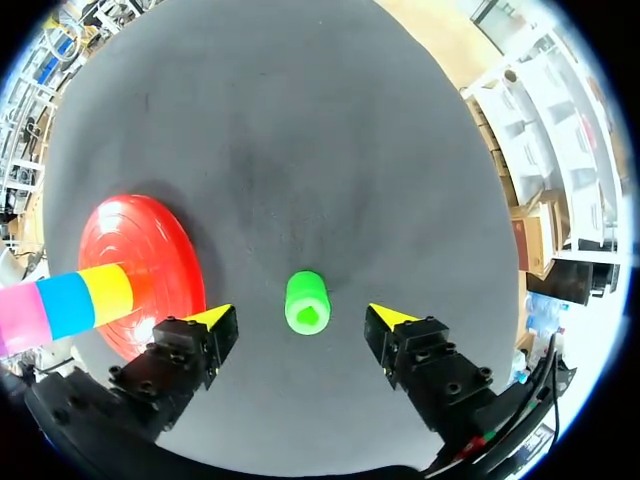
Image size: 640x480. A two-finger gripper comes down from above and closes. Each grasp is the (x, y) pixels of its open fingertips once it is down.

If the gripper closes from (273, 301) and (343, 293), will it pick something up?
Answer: Yes

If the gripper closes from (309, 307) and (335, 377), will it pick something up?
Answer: No

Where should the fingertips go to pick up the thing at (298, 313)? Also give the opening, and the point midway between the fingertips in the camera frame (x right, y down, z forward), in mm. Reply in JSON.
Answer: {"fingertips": [[273, 296], [343, 294]], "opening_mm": 47, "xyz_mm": [0, 41, 137]}

